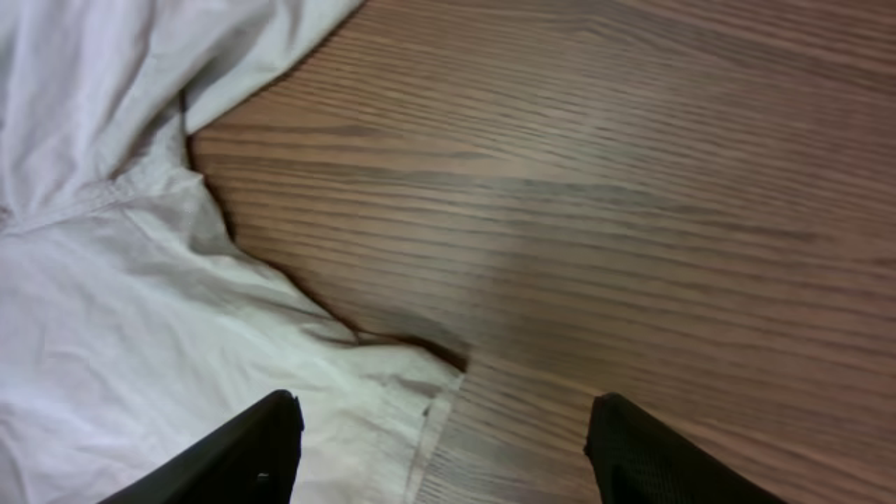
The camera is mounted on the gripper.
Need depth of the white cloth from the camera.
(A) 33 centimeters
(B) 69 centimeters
A
